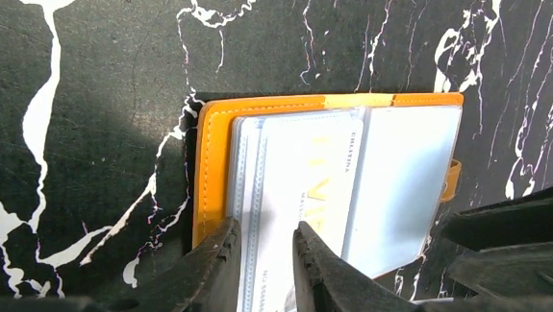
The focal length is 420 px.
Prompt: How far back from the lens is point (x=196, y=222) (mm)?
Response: 145

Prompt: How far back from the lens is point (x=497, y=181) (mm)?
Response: 320

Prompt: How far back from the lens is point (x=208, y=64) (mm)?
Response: 137

